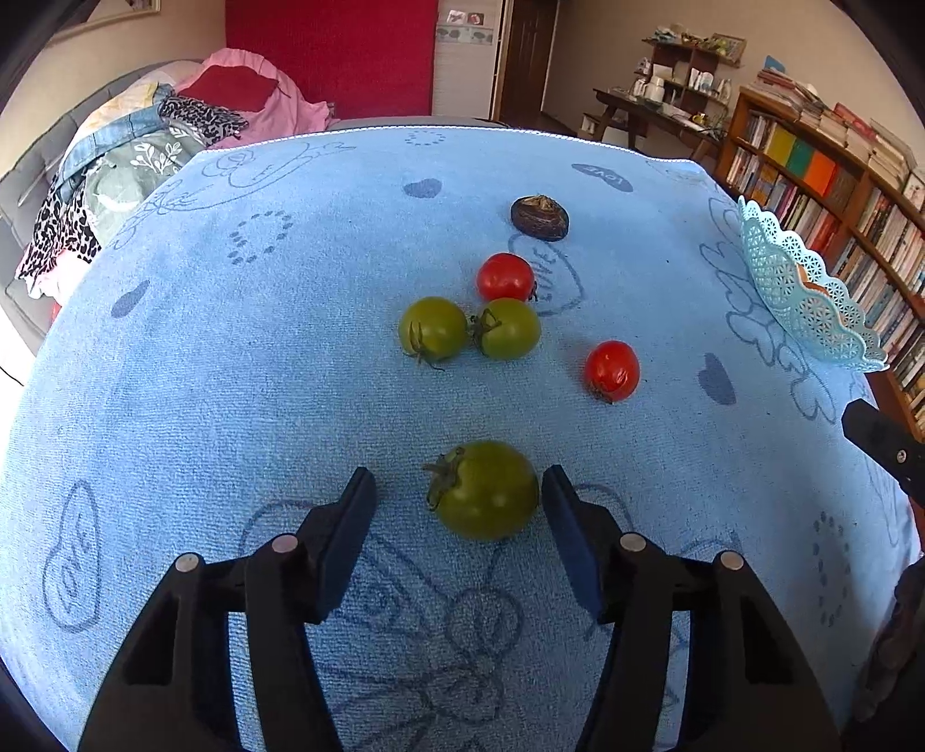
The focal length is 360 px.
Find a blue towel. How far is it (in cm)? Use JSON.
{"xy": [223, 367], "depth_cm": 14.2}
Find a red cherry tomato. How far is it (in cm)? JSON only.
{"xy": [611, 367], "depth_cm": 14.4}
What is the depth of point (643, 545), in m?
0.071
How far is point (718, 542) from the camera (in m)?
0.118
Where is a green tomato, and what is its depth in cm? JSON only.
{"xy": [483, 491], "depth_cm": 9.9}
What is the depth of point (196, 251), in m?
0.191
